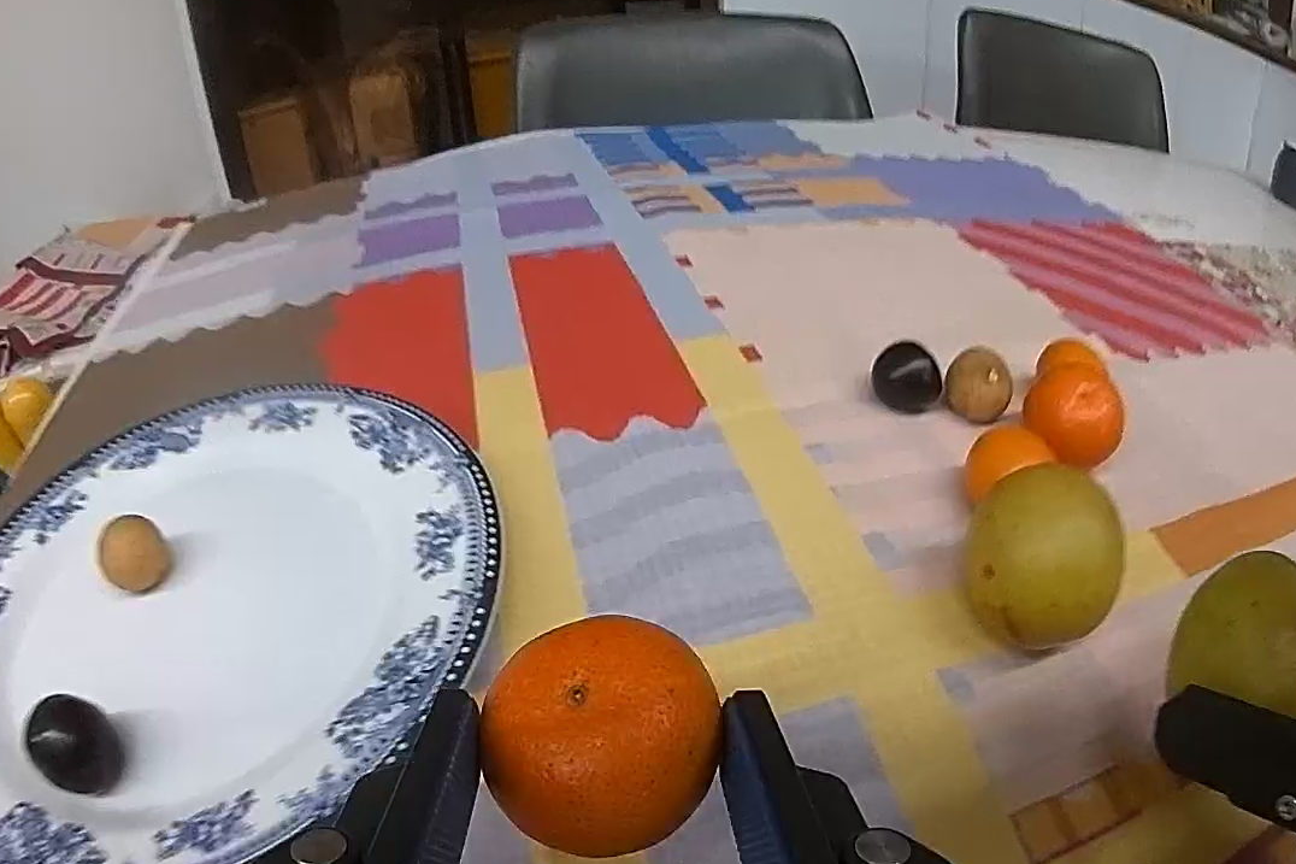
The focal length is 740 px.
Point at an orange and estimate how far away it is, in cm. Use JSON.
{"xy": [604, 716], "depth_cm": 10.0}
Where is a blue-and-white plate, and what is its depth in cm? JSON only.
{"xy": [329, 525], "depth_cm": 23.1}
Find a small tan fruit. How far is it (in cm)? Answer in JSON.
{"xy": [135, 558], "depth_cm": 20.6}
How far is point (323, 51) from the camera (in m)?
1.039
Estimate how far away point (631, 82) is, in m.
0.604
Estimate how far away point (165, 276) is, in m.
0.443
